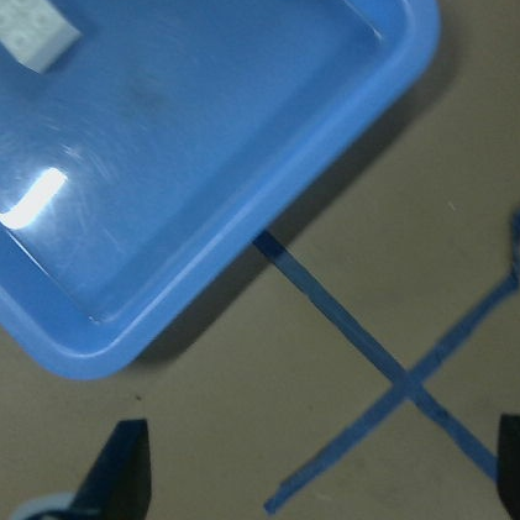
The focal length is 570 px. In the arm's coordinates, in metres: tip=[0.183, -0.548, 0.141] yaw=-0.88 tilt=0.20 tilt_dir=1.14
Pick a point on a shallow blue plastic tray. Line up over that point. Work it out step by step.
Shallow blue plastic tray: at (87, 192)
Where the gripper would land: (326, 351)
Error right in the image ≈ -0.129 m
Error up in the image ≈ 0.087 m
Image right, in the arm's axes = (cos(yaw), sin(yaw)) = (cos(-0.88), sin(-0.88)) = (0.637, -0.771)
Image up, in the arm's axes = (-sin(yaw), cos(yaw)) = (0.771, 0.637)
Move = error right × image right + error up × image up = -0.129 × (0.637, -0.771) + 0.087 × (0.771, 0.637) = (-0.015, 0.155) m
Target = tip + move = (0.183, -0.548) + (-0.015, 0.155) = (0.168, -0.393) m
Length of the move = √((-0.015)² + 0.155²) = 0.156 m
Lined up to begin with (within 0.02 m)? 0.156 ≥ 0.02, so no
